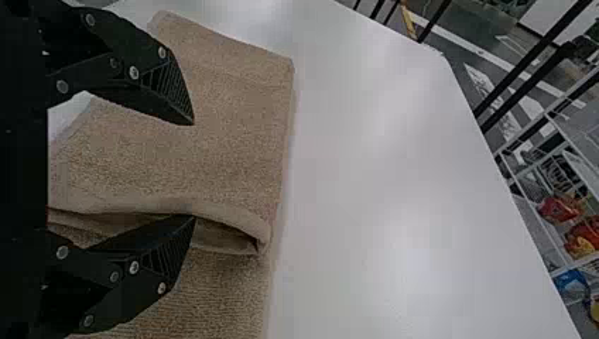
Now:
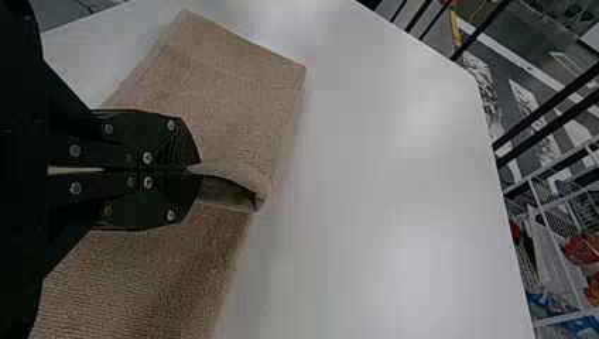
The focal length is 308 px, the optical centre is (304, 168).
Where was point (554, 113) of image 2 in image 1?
[509, 92]
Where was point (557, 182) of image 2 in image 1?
[523, 153]
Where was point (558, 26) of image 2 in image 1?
[499, 12]
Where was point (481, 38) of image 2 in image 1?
[434, 30]
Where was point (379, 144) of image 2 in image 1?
[374, 122]
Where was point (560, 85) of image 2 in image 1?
[509, 65]
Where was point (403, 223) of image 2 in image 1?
[413, 191]
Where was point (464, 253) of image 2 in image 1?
[472, 212]
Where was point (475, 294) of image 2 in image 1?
[490, 247]
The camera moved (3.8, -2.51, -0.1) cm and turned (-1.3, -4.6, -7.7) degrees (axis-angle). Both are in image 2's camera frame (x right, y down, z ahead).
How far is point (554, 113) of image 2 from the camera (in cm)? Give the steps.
Match in image 1: (509, 92)
Lens distortion: small
Corrected for the turn = (509, 92) rotated by (1.3, 4.6, 7.7) degrees = (558, 111)
Shift in x = 558 − 554 = 4 px, too small to triangulate
Depth ≈ 361.7 cm
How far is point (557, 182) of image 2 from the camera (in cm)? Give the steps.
Match in image 1: (523, 153)
Lens distortion: small
Corrected for the turn = (523, 153) rotated by (1.3, 4.6, 7.7) degrees = (563, 178)
Shift in x = 563 − 557 = 6 px, too small to triangulate
Depth ≈ 221.9 cm
